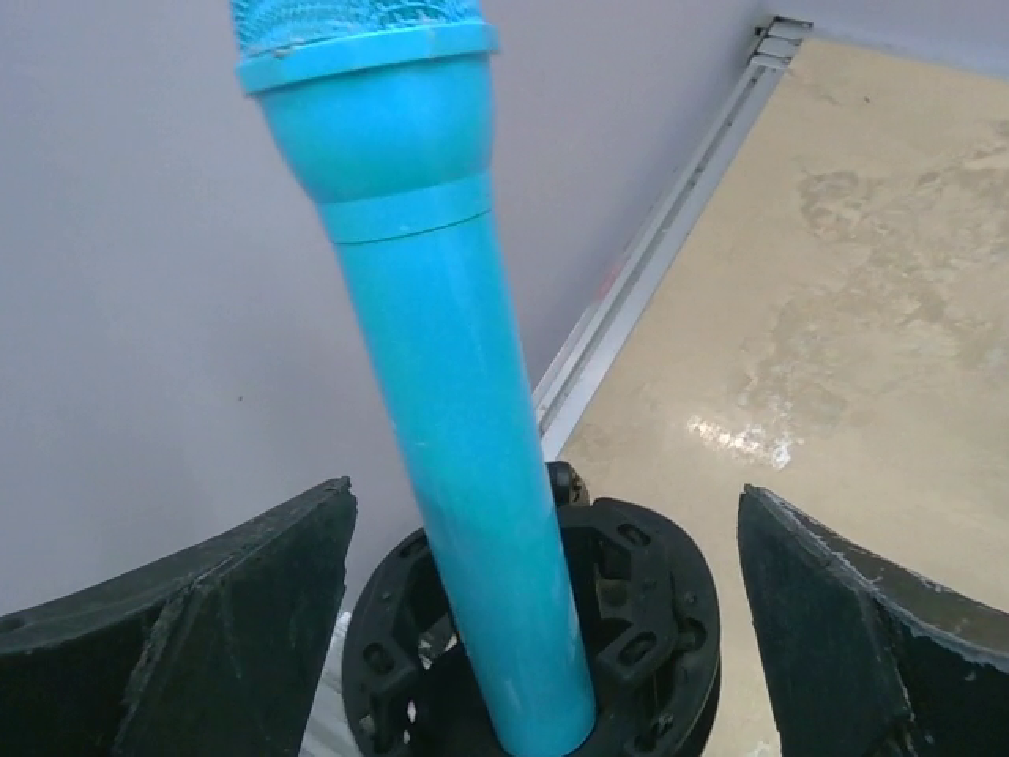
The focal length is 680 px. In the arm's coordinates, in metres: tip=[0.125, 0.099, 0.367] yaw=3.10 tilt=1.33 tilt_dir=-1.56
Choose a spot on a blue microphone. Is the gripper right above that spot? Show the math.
Blue microphone: pixel (442, 363)
Where the gripper would land: (558, 511)
Offset right in the image ≈ -0.017 m
Offset up in the image ≈ 0.019 m
Image right, in the arm's axes = (cos(yaw), sin(yaw)) = (cos(3.10), sin(3.10)) = (-0.999, 0.042)
Image up, in the arm's axes = (-sin(yaw), cos(yaw)) = (-0.042, -0.999)
Move = offset right × image right + offset up × image up = -0.017 × (-0.999, 0.042) + 0.019 × (-0.042, -0.999) = (0.016, -0.020) m
Target = tip + move = (0.125, 0.099) + (0.016, -0.020) = (0.141, 0.079) m
Distance to move = √(0.016² + (-0.020)²) = 0.026 m
Lined up (within 0.02 m)? 0.026 ≥ 0.02, so no
